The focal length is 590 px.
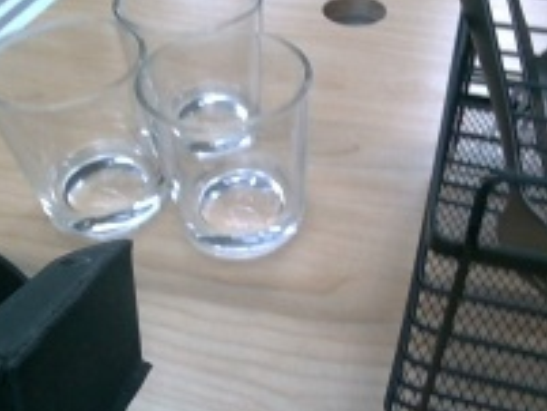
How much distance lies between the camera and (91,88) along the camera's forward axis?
0.316m

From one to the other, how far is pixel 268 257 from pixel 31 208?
0.132 meters

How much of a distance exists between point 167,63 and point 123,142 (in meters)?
0.041

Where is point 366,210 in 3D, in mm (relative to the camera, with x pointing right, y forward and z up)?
(49, 309, -3)

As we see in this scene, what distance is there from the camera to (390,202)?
0.312 metres

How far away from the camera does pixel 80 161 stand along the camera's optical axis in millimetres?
266

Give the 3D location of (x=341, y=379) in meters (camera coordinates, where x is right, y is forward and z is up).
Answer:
(0.029, 0.241, -0.073)

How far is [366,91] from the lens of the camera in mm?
385

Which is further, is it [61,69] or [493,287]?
[61,69]

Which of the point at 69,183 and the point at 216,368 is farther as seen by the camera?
the point at 69,183

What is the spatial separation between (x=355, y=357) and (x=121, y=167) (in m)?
0.136

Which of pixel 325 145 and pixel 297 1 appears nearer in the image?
pixel 325 145

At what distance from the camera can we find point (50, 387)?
0.070 meters

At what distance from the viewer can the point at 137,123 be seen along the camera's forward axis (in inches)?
10.65

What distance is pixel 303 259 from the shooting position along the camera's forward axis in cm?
28.8

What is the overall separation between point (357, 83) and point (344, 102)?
0.023 meters

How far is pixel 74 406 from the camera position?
7.5 centimetres
